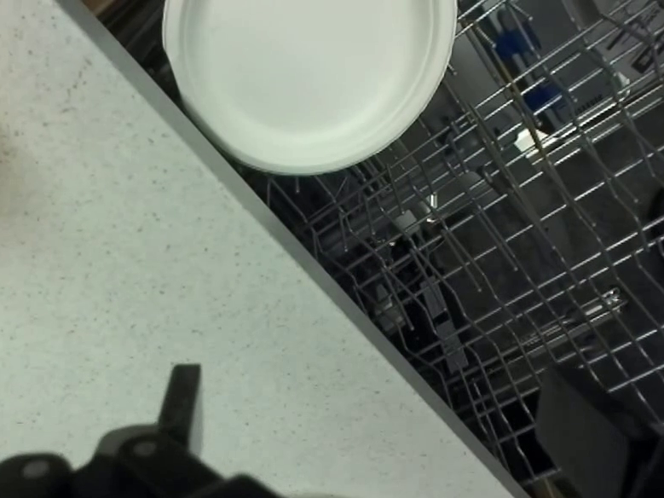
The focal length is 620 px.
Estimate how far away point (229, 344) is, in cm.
37.1
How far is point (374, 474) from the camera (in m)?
0.429
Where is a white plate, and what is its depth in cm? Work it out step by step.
Pixel: (308, 75)
Edge pixels: (179, 86), (436, 86)
Size in pixels = 436 - 179 = 257 px
Real size ≈ 12.3 cm
Distance from the camera = focal length * real size / size in pixels = 620 * 12.3 / 257 = 29.7 cm
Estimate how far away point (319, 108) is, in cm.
31.4
